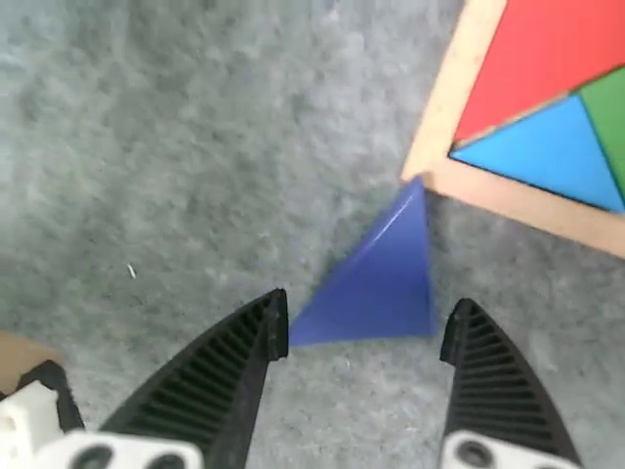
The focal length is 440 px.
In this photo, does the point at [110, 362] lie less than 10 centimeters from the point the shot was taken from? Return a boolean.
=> False
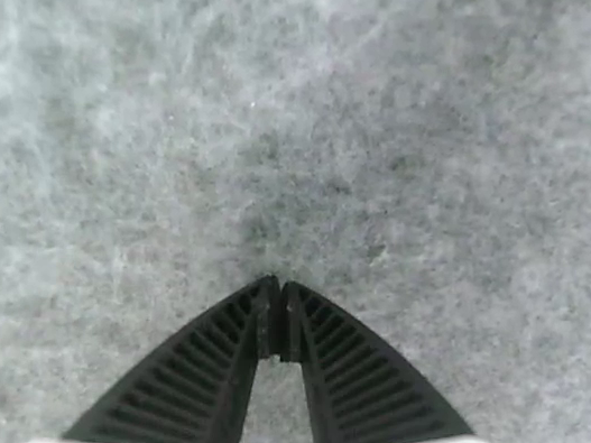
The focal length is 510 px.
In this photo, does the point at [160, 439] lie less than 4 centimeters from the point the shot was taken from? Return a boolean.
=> False
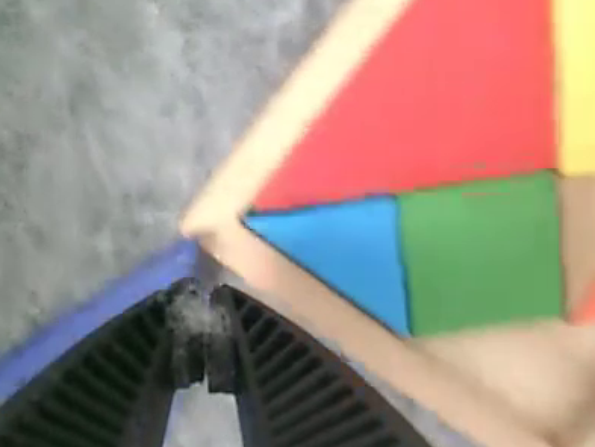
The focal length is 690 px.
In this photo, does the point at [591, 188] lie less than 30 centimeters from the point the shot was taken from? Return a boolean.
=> True
